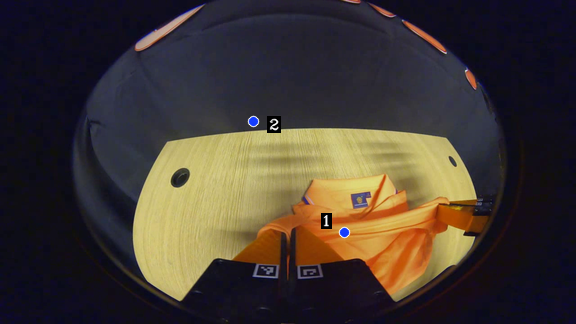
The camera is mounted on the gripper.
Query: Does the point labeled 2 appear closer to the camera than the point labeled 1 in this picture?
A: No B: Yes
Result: A
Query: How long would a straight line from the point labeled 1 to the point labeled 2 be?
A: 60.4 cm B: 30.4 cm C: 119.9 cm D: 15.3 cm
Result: B
